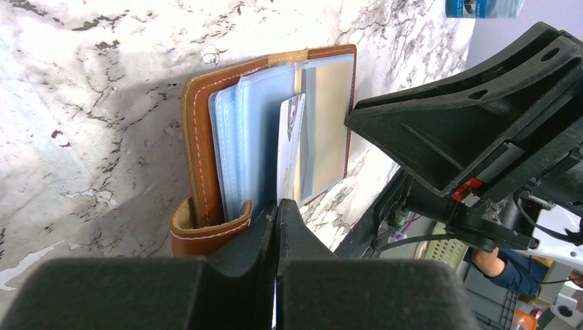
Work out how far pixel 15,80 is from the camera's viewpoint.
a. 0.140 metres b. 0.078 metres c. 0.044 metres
b.
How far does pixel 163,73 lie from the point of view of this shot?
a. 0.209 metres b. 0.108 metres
b.
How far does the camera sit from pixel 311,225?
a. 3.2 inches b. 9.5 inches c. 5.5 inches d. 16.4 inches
b.
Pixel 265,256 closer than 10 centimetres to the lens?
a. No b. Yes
b.
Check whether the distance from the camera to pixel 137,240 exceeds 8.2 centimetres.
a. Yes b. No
a.
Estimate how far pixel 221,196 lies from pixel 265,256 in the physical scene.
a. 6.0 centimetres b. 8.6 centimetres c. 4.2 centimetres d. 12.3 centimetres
c.
